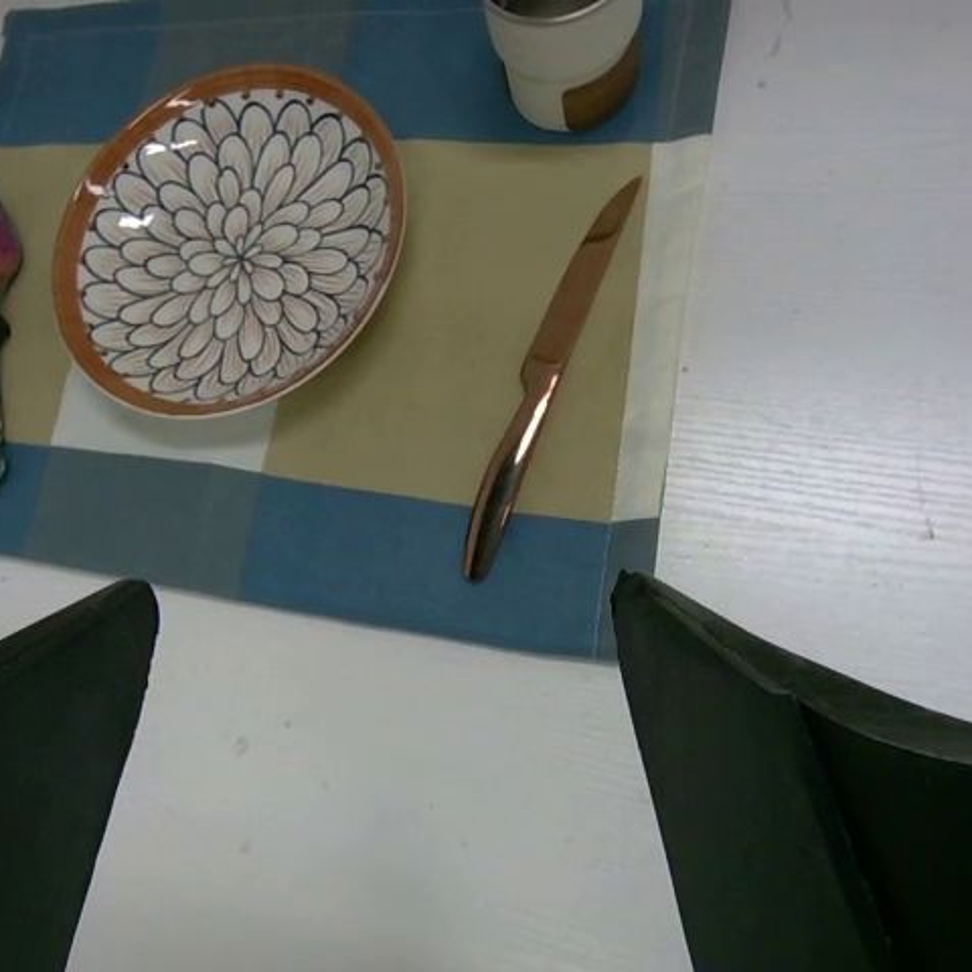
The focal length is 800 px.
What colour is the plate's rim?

Orange-brown

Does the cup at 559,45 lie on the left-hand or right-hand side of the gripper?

right

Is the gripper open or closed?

The gripper is open.

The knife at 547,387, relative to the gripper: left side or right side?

right

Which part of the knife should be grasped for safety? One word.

Handle

